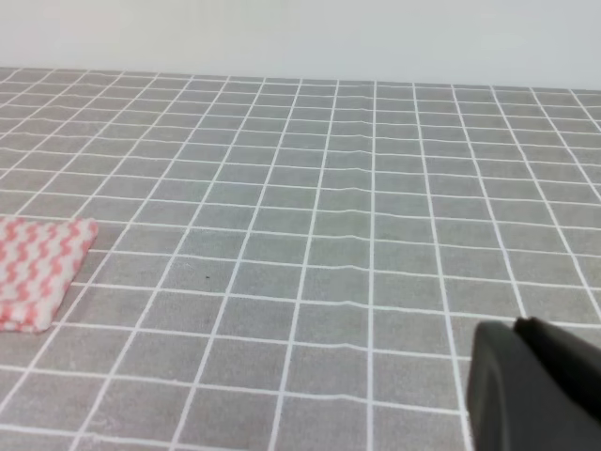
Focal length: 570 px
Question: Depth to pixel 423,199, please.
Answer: approximately 19.2 inches

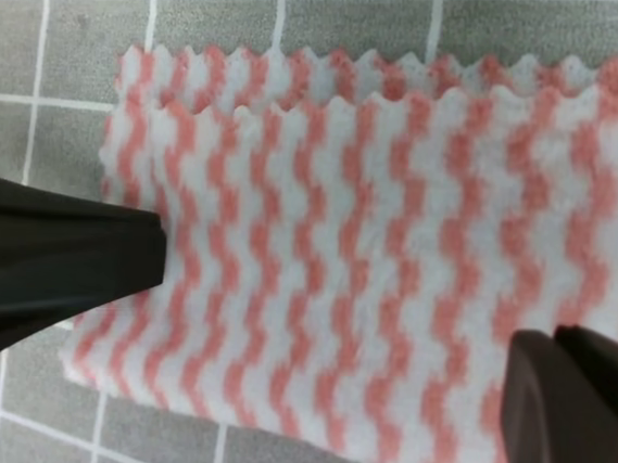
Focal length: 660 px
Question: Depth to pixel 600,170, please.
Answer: approximately 6.5 inches

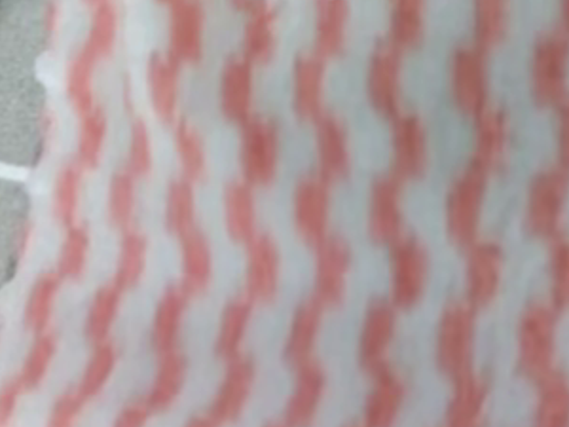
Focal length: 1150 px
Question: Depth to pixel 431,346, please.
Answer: approximately 7.6 inches

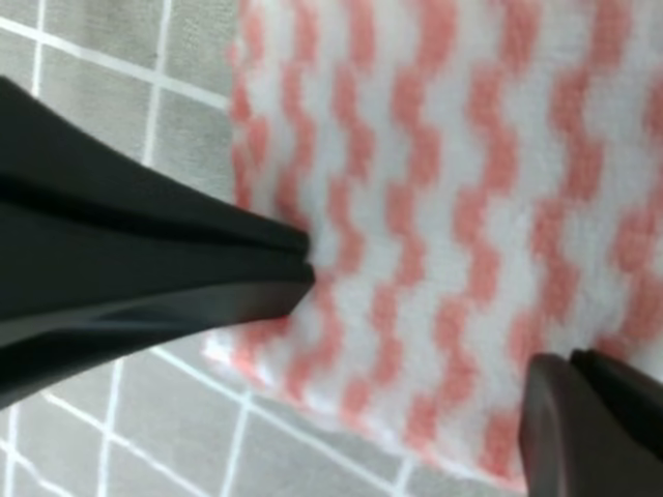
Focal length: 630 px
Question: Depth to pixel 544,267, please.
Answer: approximately 5.2 inches

